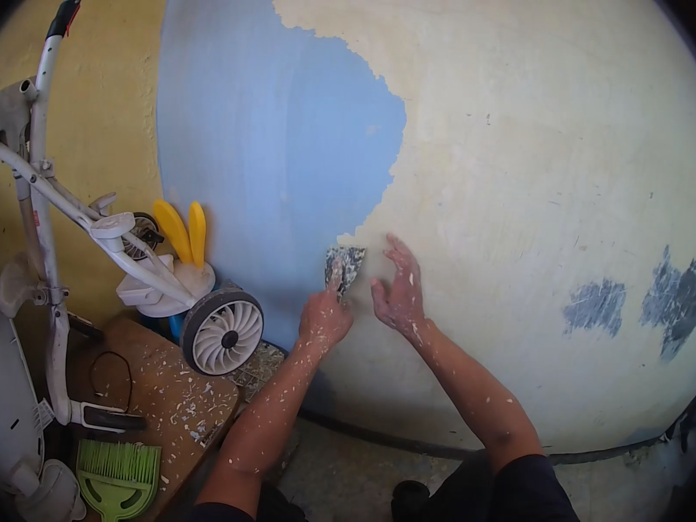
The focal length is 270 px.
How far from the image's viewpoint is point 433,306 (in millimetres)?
496

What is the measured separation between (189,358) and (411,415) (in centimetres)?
63.9

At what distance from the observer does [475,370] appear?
0.336 m

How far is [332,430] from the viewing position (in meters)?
0.834

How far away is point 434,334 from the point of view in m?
0.402

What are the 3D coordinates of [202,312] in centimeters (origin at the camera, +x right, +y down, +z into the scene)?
(-16.7, 5.9, 27.0)

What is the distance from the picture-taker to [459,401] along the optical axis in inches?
13.13

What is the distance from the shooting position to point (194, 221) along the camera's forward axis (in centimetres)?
54.2

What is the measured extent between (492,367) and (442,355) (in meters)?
0.243

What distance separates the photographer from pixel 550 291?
39.4cm

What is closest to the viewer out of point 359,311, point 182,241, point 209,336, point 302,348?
point 209,336

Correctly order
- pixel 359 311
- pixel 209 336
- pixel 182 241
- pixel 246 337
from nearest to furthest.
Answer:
pixel 209 336, pixel 246 337, pixel 359 311, pixel 182 241

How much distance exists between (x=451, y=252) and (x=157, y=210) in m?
0.725

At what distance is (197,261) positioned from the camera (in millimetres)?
625

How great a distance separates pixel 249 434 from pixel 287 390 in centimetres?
8.6

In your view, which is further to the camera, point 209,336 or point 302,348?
point 302,348

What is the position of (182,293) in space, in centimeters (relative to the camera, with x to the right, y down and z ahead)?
(-24.9, 4.9, 34.5)

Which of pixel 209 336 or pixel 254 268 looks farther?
pixel 254 268

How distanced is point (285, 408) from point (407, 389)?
39.9 centimetres

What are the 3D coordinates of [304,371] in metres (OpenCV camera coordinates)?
(-0.062, 0.158, 0.358)

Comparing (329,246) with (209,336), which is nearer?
(209,336)

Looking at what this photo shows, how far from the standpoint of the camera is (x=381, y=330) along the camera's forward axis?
56.8 cm

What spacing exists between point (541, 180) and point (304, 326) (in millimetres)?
451
